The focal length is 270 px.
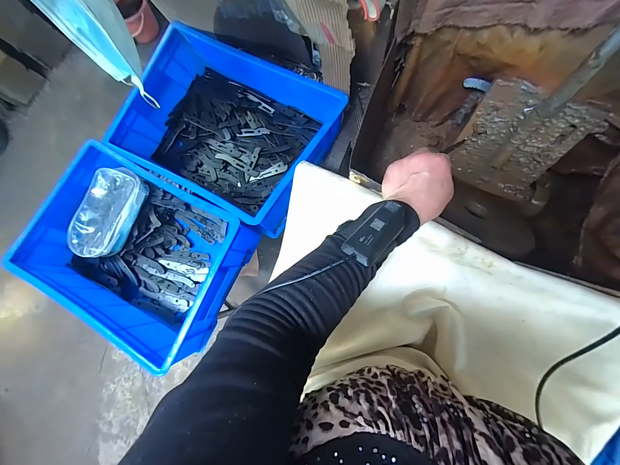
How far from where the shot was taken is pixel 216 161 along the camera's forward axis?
645 mm

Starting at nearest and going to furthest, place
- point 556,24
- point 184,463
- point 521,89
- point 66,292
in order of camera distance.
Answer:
point 184,463 < point 556,24 < point 521,89 < point 66,292

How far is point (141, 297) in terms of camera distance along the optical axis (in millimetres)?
611

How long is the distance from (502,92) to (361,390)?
44.5cm

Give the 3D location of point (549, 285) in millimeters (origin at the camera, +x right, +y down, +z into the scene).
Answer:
(309, 69, 347)

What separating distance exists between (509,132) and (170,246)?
70.1cm

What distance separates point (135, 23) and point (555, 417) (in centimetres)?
204.7

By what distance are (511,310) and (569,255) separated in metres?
0.203

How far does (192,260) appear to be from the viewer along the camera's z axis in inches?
24.25

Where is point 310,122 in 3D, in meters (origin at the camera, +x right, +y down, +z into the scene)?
(0.000, -0.253, 0.619)

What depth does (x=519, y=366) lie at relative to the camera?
14.58 inches

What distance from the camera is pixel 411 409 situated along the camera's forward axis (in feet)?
0.615

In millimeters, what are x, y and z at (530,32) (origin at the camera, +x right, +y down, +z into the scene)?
(258, -234, 314)

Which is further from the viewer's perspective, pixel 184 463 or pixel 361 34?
pixel 361 34

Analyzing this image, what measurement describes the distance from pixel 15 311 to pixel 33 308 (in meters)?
0.282

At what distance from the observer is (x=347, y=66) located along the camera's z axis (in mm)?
460

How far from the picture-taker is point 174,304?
0.598 metres

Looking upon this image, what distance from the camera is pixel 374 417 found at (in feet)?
0.577

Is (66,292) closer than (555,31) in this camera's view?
No

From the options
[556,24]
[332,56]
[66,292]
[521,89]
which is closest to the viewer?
[556,24]

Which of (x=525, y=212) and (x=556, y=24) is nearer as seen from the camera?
(x=556, y=24)

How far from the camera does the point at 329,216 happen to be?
0.423 metres

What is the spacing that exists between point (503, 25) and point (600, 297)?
0.354m
